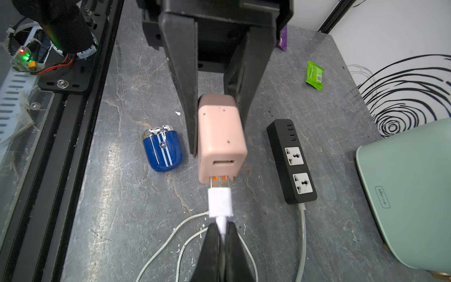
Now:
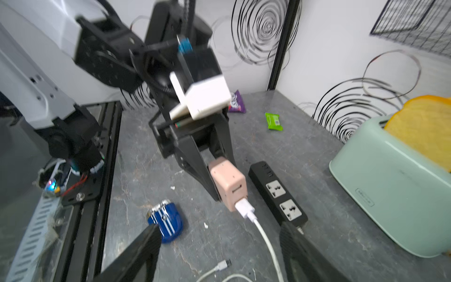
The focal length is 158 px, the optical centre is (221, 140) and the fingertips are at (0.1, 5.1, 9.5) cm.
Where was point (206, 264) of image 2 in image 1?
[199, 206]
